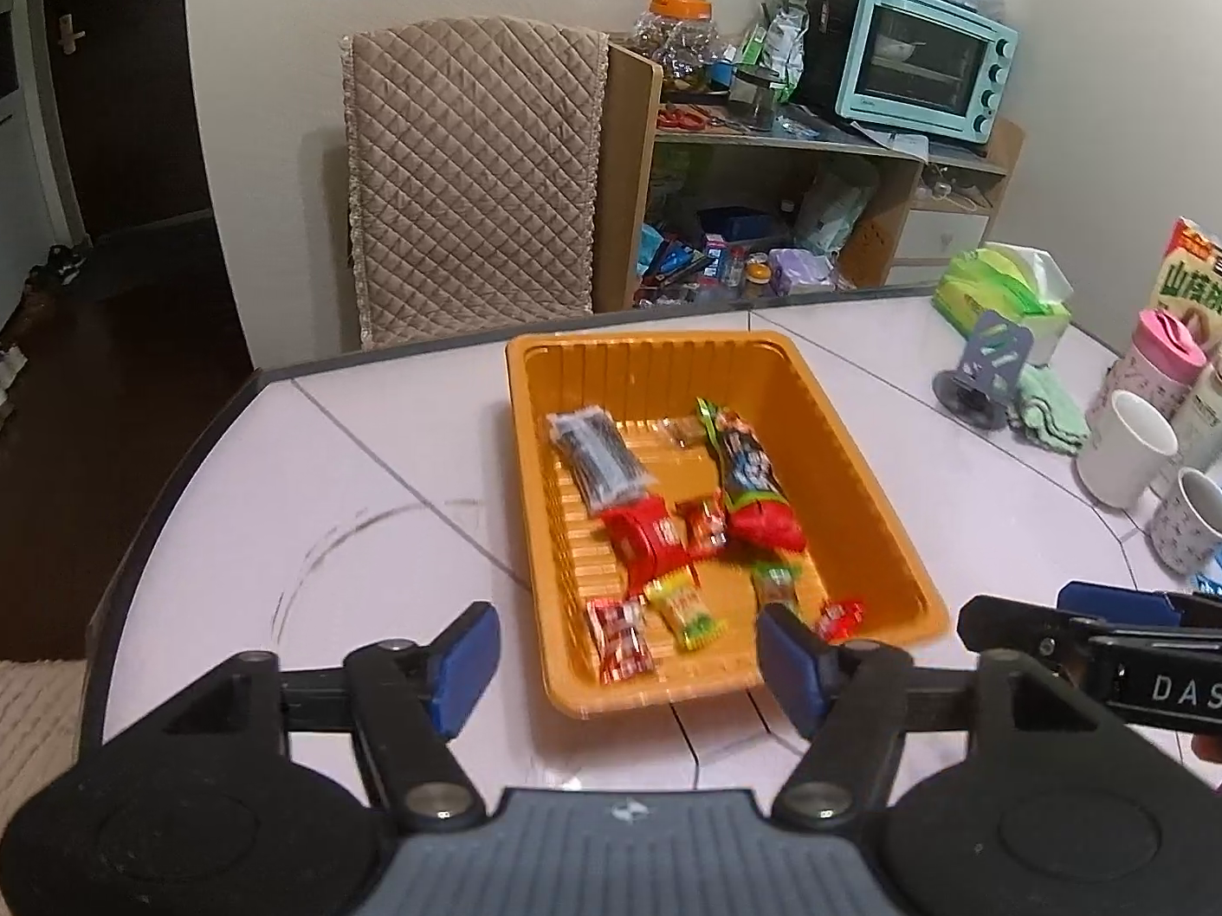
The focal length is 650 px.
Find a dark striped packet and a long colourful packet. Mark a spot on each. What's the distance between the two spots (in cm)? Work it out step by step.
Dark striped packet: at (598, 456), depth ≈ 42.9 cm
Long colourful packet: at (754, 465), depth ≈ 43.8 cm
Gap across the image ≈ 10.6 cm
Depth gap = 43.8 - 42.9 = 0.9 cm
Total distance = √(gap across the image² + depth gap²) = √(10.6² + 0.9²) = 10.6 cm
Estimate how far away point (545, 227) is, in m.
1.08
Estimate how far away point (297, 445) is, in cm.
43.8
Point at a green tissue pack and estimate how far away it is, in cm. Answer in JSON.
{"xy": [1005, 296], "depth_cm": 59.6}
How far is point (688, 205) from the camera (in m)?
1.33
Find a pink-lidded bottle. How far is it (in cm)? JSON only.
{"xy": [1161, 365], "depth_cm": 47.3}
